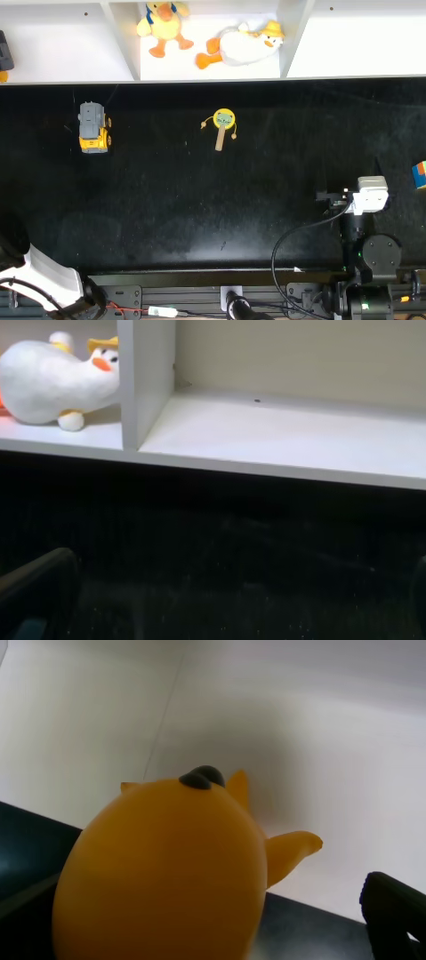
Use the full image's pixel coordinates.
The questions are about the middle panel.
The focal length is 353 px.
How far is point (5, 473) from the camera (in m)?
0.42
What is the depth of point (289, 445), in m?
0.34
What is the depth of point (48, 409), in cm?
30.8
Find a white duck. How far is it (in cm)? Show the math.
Position in the image: (56, 381)
Edges: (25, 422), (33, 342)
Size in the image = sqrt((33 - 25)^2 + (422 - 342)^2) = 80 px
True size ≈ 7.1 cm
Distance = focal length * true size / size in the image = 353 * 7.1 / 80 = 31.3 cm
